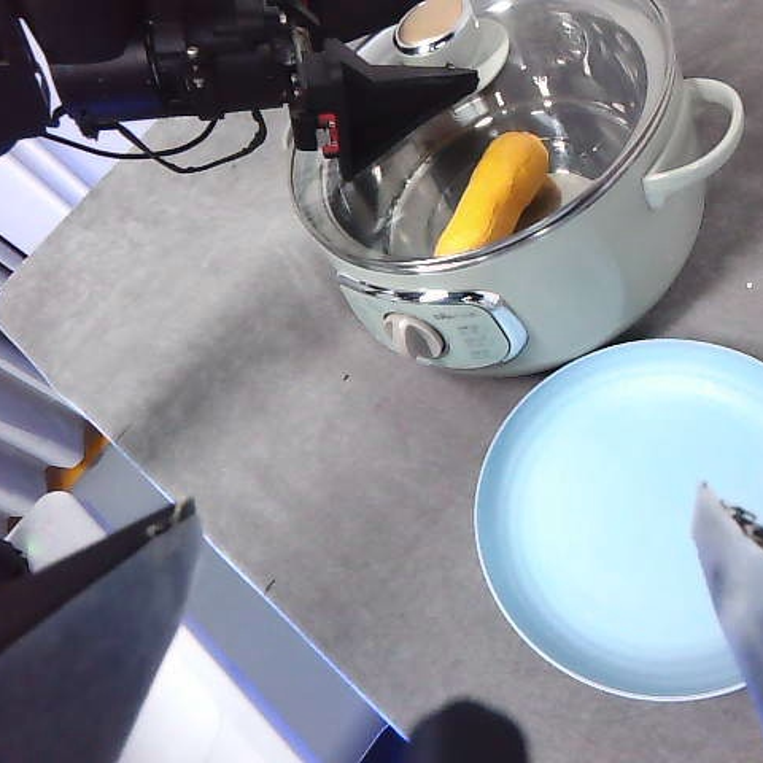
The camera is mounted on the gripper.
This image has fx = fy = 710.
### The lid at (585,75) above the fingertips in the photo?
Yes.

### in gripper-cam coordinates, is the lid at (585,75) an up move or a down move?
Camera frame says up.

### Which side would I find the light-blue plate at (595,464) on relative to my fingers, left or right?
Easy: right.

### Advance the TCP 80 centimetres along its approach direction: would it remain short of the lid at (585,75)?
No.

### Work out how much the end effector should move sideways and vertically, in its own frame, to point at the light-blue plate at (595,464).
Move the gripper 8.5 centimetres to the right and 13.1 centimetres down.

